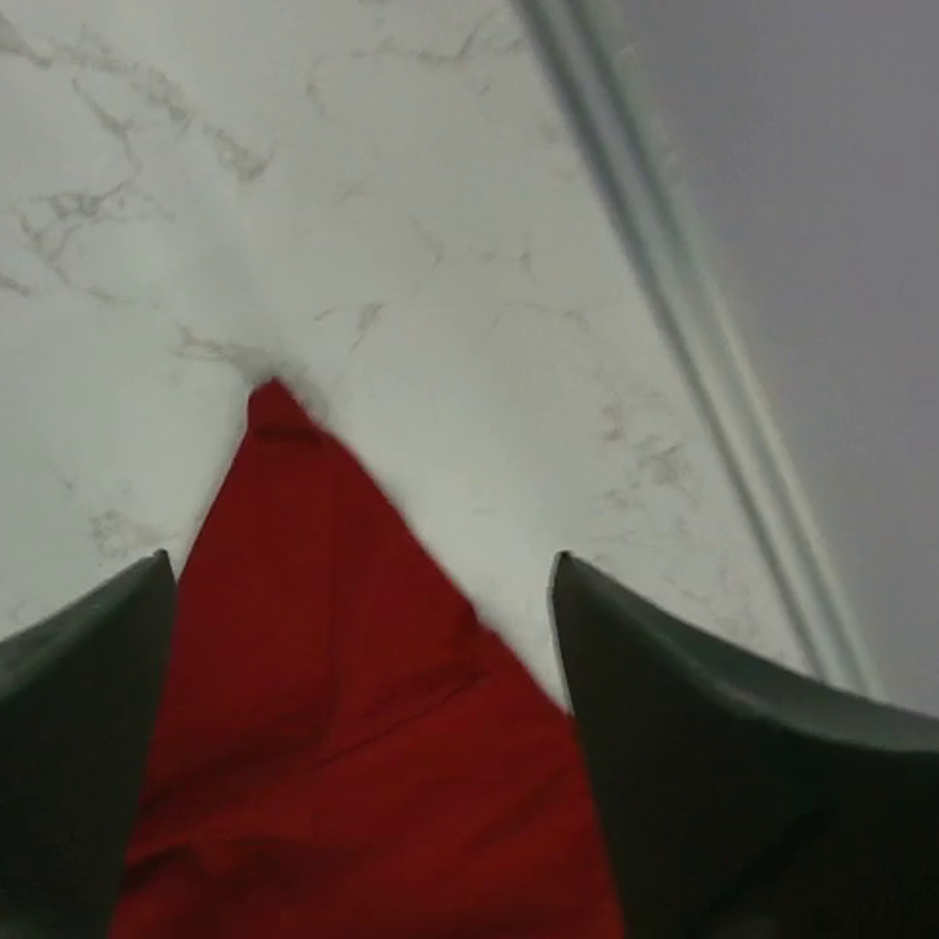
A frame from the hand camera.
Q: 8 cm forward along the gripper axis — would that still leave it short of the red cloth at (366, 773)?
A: No
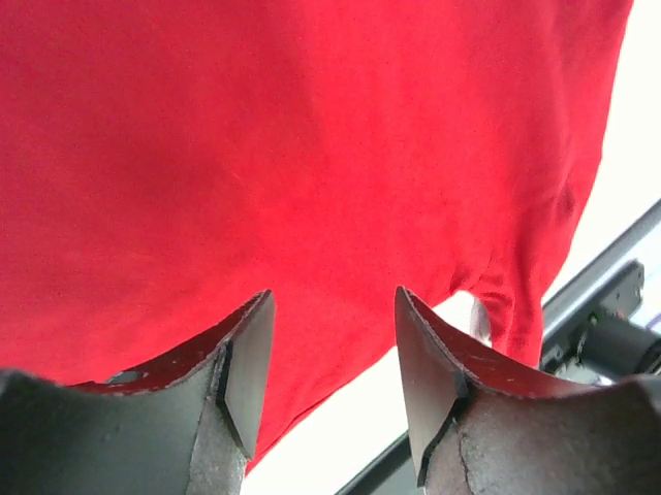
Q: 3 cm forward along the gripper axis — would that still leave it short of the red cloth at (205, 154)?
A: Yes
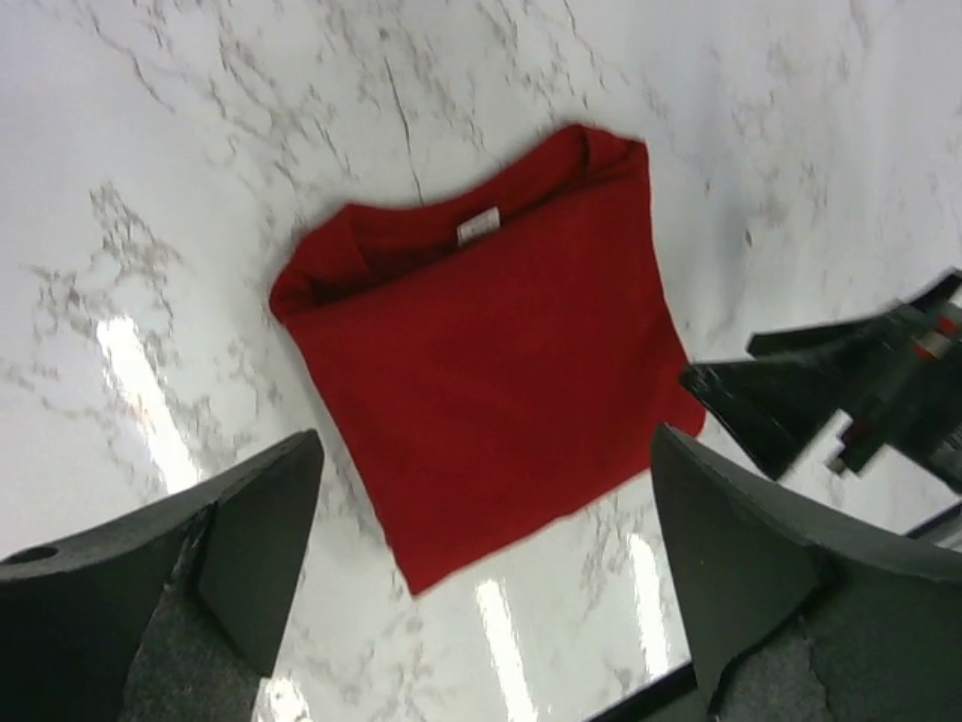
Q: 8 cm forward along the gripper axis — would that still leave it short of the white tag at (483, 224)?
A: Yes
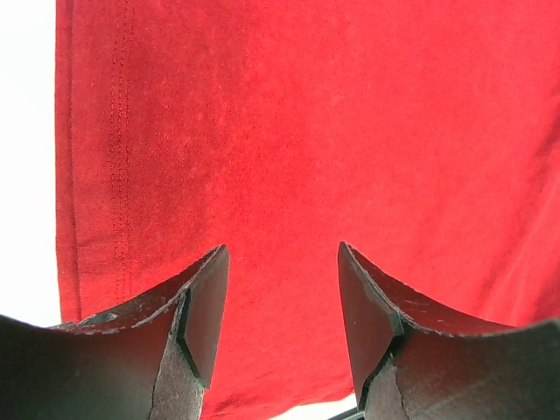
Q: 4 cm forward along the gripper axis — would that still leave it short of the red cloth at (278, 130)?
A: Yes
